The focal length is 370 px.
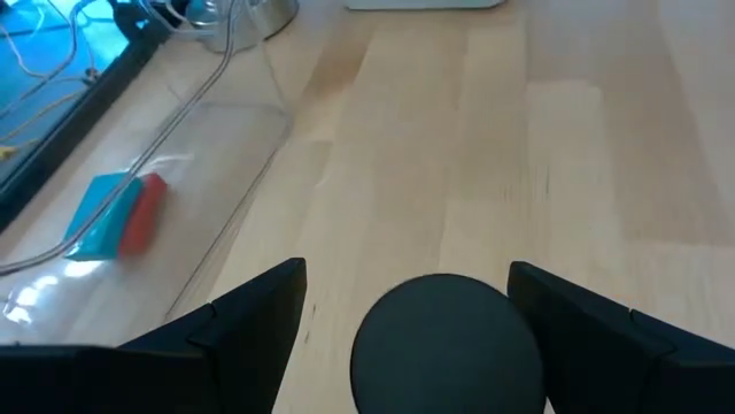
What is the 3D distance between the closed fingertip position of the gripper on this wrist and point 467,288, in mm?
26

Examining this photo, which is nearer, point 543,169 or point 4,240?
point 543,169

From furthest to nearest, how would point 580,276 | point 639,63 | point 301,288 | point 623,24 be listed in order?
1. point 623,24
2. point 639,63
3. point 580,276
4. point 301,288

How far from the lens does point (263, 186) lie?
11.02 inches

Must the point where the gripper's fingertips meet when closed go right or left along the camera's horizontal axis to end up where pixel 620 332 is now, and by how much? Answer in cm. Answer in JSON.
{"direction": "right", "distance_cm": 3.4}

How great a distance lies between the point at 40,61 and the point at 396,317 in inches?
142.71

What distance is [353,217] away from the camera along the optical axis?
0.799 ft

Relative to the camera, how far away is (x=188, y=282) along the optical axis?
246mm

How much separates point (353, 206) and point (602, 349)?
191 mm

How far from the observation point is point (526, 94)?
27.0 cm

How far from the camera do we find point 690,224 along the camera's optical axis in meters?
0.189

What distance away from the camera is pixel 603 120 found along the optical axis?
9.46 inches

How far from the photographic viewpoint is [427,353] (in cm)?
8.1

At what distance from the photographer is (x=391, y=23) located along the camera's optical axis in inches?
14.56

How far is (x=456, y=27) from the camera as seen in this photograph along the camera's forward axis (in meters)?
0.340

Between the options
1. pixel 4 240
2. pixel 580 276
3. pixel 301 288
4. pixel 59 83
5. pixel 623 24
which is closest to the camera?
pixel 301 288

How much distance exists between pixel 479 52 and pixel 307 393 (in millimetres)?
286

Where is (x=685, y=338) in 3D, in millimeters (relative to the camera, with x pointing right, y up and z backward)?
(54, -22, -63)

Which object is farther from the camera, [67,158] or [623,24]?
[67,158]

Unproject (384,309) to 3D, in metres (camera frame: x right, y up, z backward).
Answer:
(0.003, -0.023, -0.087)

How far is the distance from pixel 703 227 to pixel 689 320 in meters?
0.053

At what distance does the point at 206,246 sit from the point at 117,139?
0.199m

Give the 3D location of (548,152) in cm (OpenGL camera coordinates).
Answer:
(11.3, 3.7, -23.6)

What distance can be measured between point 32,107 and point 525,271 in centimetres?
307.2

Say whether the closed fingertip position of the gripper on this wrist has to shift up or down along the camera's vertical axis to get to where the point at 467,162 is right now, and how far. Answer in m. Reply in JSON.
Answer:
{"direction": "up", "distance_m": 0.051}

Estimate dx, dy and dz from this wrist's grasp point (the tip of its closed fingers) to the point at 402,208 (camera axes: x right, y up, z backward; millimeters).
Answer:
(10, 20, -129)

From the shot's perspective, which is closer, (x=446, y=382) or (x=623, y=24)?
(x=446, y=382)
